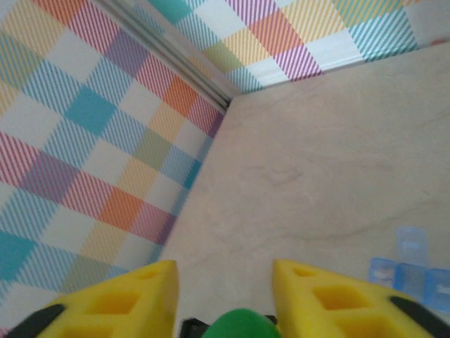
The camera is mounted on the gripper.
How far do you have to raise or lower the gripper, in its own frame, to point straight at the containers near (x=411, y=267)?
157 mm down

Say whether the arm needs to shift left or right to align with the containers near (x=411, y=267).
right

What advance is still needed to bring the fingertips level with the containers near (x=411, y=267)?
155 mm

